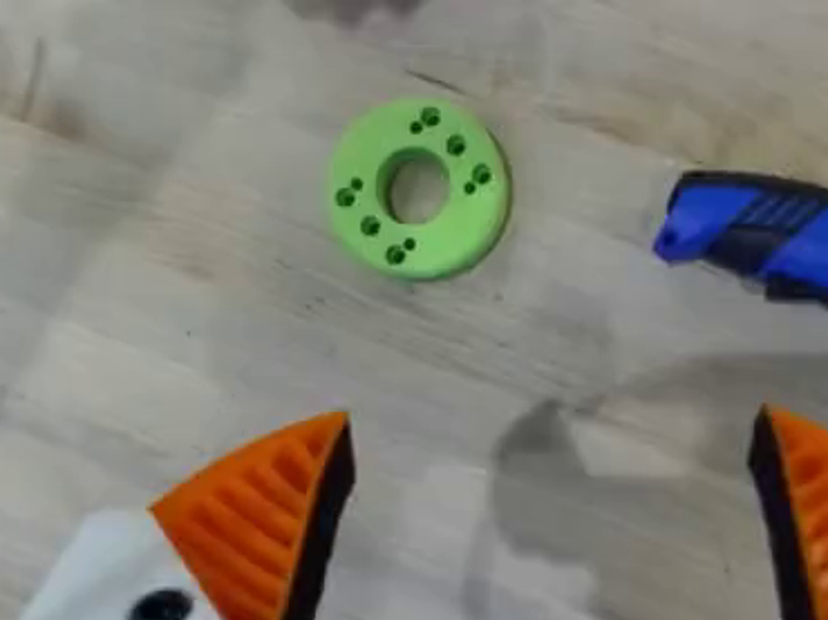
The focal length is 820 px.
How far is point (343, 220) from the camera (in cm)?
40.2
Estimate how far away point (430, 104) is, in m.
0.40
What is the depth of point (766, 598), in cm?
40.0
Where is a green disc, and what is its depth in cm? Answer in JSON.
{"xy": [410, 130], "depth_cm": 40.0}
